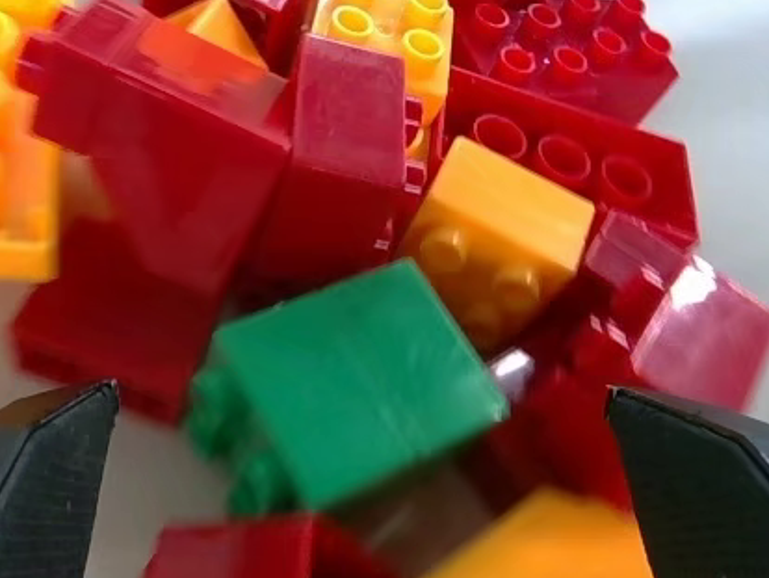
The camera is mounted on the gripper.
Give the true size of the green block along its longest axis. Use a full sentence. The length of the green block is about 2 in.
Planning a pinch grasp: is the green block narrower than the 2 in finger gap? Yep
